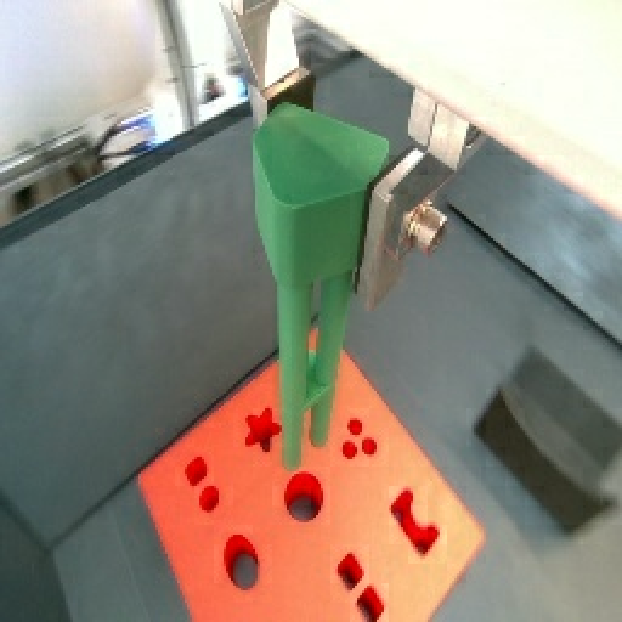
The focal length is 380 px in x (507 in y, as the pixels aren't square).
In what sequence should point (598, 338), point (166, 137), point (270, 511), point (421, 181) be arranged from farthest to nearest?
point (166, 137)
point (598, 338)
point (270, 511)
point (421, 181)

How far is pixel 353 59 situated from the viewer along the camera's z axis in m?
0.53

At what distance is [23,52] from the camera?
2.328 feet

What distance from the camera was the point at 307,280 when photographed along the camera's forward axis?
13.4 centimetres

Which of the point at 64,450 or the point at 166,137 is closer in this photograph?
the point at 64,450

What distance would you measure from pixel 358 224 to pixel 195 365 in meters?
0.35

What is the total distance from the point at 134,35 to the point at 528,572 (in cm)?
98.4

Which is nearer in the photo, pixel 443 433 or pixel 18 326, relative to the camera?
pixel 18 326

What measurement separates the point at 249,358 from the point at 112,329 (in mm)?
155

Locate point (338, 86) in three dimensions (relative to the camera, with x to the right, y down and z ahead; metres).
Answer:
(0.047, -0.230, 0.510)

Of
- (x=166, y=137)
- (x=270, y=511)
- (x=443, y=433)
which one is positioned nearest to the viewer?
(x=270, y=511)

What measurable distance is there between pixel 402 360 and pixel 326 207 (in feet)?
1.30

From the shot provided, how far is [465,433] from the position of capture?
0.44 metres

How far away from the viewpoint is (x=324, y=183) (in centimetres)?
12.0

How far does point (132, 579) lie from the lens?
14.32 inches

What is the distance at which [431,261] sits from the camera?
1.880ft

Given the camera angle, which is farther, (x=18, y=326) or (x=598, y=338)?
(x=598, y=338)

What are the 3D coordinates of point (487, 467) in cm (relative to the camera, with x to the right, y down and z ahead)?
(20.5, 12.9, 42.2)

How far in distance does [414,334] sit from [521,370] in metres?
0.13

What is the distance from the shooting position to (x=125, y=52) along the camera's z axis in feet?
2.70

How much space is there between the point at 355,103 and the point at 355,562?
0.43m

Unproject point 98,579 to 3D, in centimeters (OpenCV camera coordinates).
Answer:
(-19.8, 19.3, 36.3)

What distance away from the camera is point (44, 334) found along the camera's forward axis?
0.36 meters
